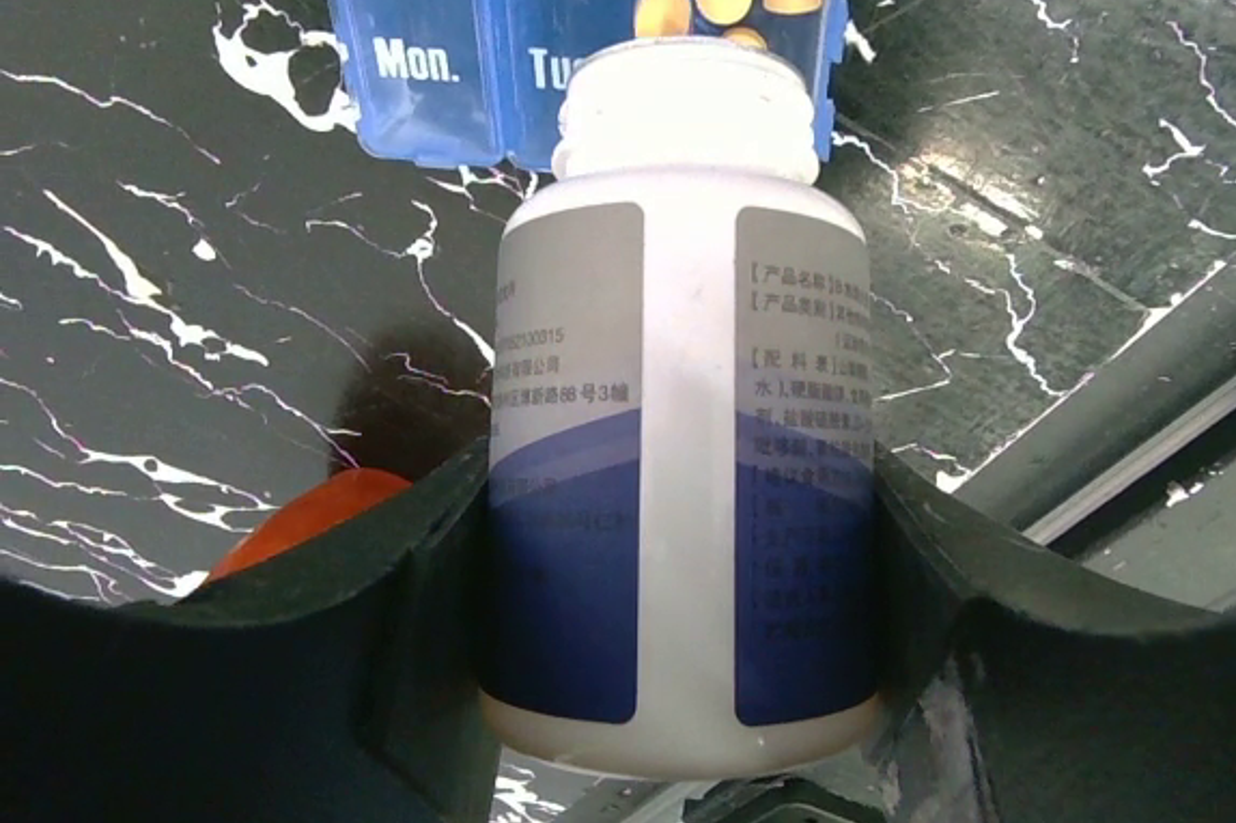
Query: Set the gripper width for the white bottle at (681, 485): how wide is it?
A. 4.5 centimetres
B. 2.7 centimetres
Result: A. 4.5 centimetres
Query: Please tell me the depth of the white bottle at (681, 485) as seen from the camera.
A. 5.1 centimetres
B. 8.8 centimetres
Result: B. 8.8 centimetres
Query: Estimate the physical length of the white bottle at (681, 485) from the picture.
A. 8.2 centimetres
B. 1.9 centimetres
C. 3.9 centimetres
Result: A. 8.2 centimetres
